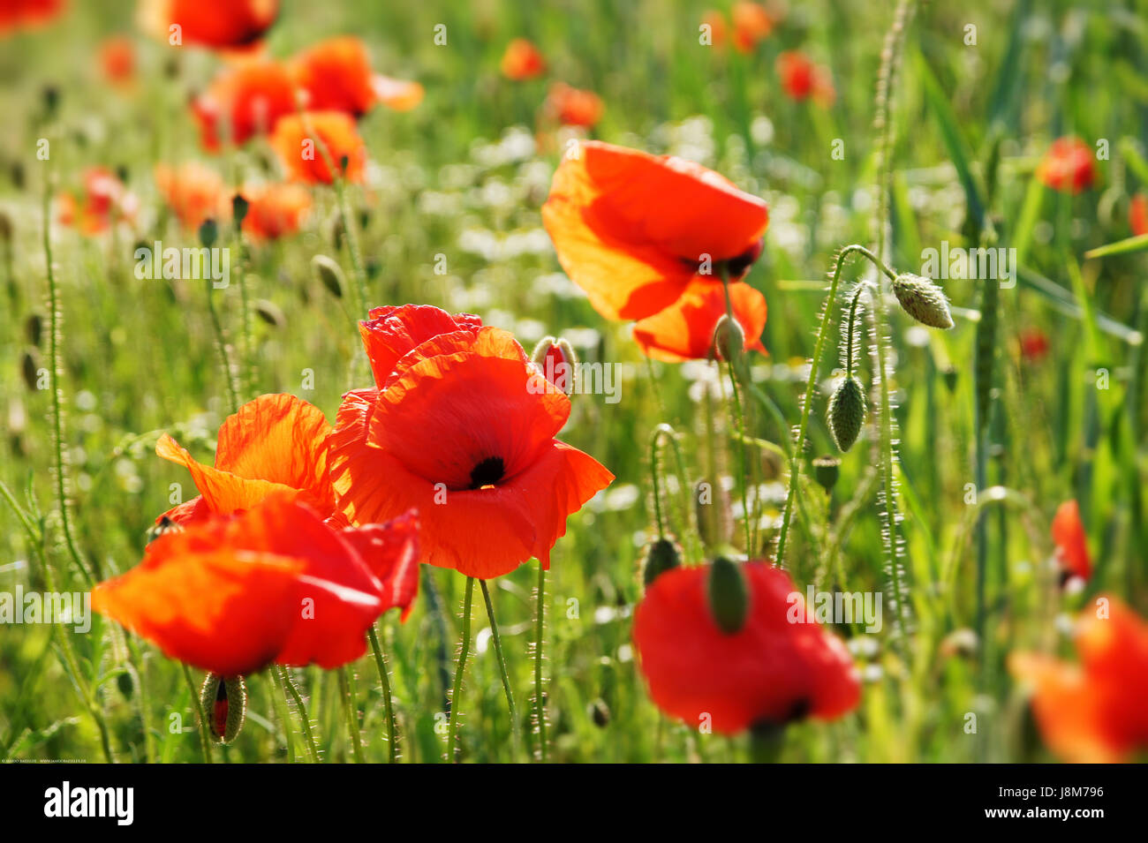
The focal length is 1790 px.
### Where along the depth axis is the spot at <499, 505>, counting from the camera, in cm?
Its depth is about 46.5 centimetres.

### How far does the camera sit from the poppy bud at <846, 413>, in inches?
Approximately 20.2 inches.

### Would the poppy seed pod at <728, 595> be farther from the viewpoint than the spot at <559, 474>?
Nope

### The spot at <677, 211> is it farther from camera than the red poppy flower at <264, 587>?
Yep

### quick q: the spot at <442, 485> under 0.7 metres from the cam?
Yep

